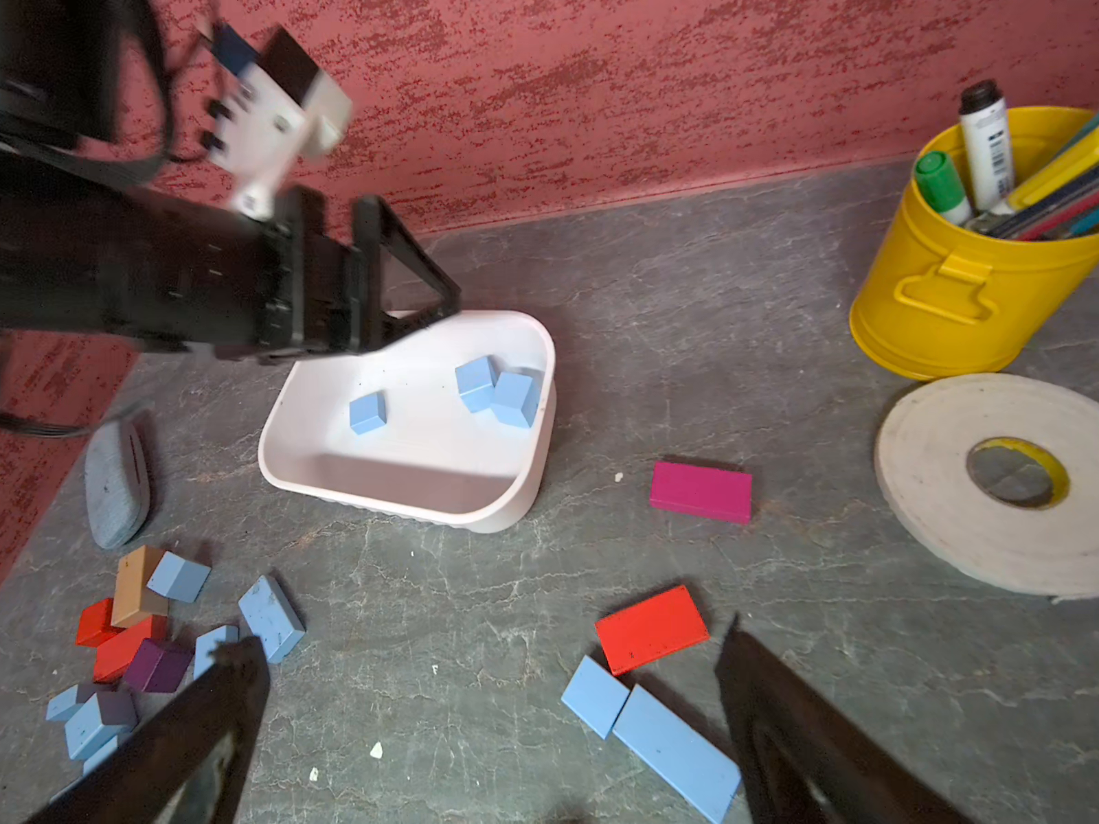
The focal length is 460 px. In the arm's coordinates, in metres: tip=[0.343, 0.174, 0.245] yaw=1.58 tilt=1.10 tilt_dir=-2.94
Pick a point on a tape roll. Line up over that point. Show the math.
Tape roll: at (992, 530)
Going straight down, the gripper lands at: (623, 717)
Offset right in the image ≈ 0.209 m
Offset up in the image ≈ 0.079 m
Image right, in the arm's axes = (cos(yaw), sin(yaw)) = (cos(1.58), sin(1.58)) = (-0.009, 1.000)
Image up, in the arm's axes = (-sin(yaw), cos(yaw)) = (-1.000, -0.009)
Move = offset right × image right + offset up × image up = 0.209 × (-0.009, 1.000) + 0.079 × (-1.000, -0.009) = (-0.081, 0.208) m
Goal = tip + move = (0.343, 0.174) + (-0.081, 0.208) = (0.262, 0.382) m
Length of the move = √((-0.081)² + 0.208²) = 0.223 m
Lined up already (within 0.02 m)? 0.223 ≥ 0.02, so no
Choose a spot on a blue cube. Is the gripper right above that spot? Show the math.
Blue cube: at (369, 407)
Going straight down, the gripper lands at: (623, 717)
Offset right in the image ≈ -0.194 m
Offset up in the image ≈ 0.232 m
Image right, in the arm's axes = (cos(yaw), sin(yaw)) = (cos(1.58), sin(1.58)) = (-0.009, 1.000)
Image up, in the arm's axes = (-sin(yaw), cos(yaw)) = (-1.000, -0.009)
Move = offset right × image right + offset up × image up = -0.194 × (-0.009, 1.000) + 0.232 × (-1.000, -0.009) = (-0.230, -0.196) m
Goal = tip + move = (0.343, 0.174) + (-0.230, -0.196) = (0.113, -0.022) m
Length of the move = √((-0.230)² + (-0.196)²) = 0.302 m
Lined up (within 0.02 m)? 0.302 ≥ 0.02, so no
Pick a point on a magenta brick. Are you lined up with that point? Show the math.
Magenta brick: at (694, 490)
Going straight down, the gripper lands at: (623, 717)
Offset right in the image ≈ 0.066 m
Offset up in the image ≈ 0.119 m
Image right, in the arm's axes = (cos(yaw), sin(yaw)) = (cos(1.58), sin(1.58)) = (-0.009, 1.000)
Image up, in the arm's axes = (-sin(yaw), cos(yaw)) = (-1.000, -0.009)
Move = offset right × image right + offset up × image up = 0.066 × (-0.009, 1.000) + 0.119 × (-1.000, -0.009) = (-0.120, 0.065) m
Goal = tip + move = (0.343, 0.174) + (-0.120, 0.065) = (0.223, 0.239) m
Length of the move = √((-0.120)² + 0.065²) = 0.136 m
Lined up (within 0.02 m)? 0.136 ≥ 0.02, so no
